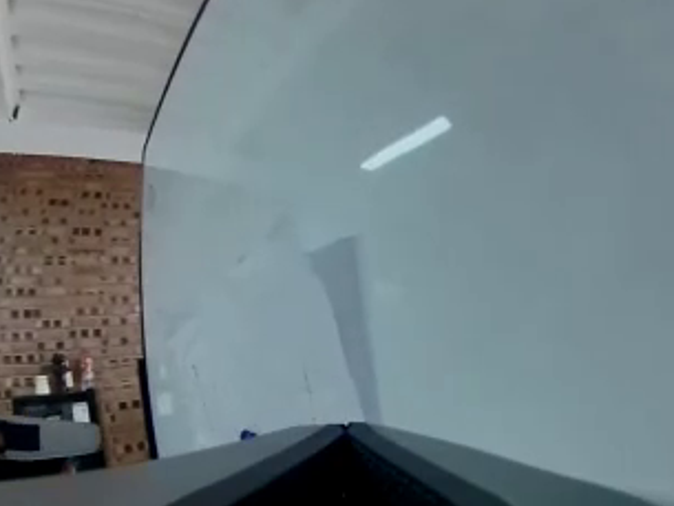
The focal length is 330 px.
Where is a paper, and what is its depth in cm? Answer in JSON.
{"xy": [348, 303], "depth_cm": 18.3}
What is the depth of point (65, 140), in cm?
166.8
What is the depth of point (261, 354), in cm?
25.7
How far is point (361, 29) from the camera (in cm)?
17.8
